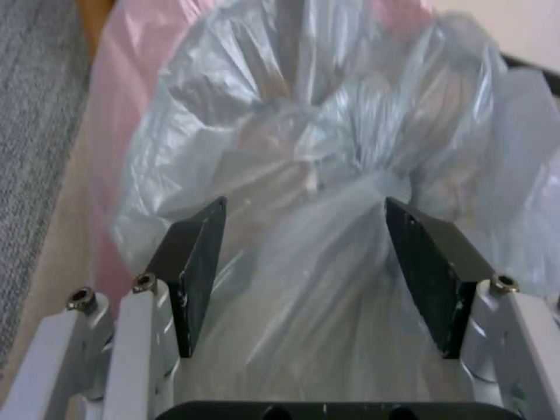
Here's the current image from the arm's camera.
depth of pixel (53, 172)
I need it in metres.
About 0.38 m

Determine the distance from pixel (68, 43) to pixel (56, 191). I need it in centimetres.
About 21 cm

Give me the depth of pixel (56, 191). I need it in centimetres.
About 37 cm

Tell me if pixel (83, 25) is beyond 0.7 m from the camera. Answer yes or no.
No

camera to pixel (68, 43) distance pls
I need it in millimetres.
About 466 mm

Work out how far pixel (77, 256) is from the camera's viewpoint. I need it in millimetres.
About 352 mm

